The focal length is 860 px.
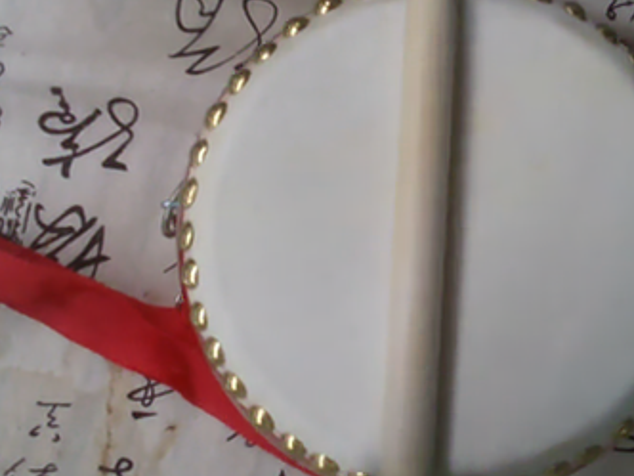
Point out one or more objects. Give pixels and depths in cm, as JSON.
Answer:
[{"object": "pale wooden stick", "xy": [417, 209], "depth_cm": 24.3}, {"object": "red ribbon", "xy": [83, 312], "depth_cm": 36.4}, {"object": "small round drum", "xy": [560, 238], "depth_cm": 24.7}]

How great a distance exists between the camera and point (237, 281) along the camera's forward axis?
0.837 ft

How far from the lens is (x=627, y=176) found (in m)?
0.247

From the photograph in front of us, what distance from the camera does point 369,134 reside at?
252 millimetres

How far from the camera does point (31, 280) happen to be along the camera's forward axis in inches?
14.12

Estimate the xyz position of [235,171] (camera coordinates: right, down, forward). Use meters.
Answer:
(-0.023, -0.019, 0.258)

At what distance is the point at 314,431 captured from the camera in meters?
0.251

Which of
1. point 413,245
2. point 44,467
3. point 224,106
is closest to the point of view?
point 413,245

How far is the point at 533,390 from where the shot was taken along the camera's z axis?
245 millimetres

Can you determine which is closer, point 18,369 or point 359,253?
point 359,253

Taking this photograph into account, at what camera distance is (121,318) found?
36.2cm

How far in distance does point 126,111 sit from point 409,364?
0.189 metres

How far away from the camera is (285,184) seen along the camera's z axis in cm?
25.5

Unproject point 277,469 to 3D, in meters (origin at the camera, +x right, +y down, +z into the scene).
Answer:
(-0.016, 0.096, 0.363)

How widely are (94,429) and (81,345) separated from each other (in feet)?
0.116

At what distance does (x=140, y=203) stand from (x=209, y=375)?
0.254 feet

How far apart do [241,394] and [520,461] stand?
0.084 meters

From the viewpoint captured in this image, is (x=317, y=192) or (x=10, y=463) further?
(x=10, y=463)
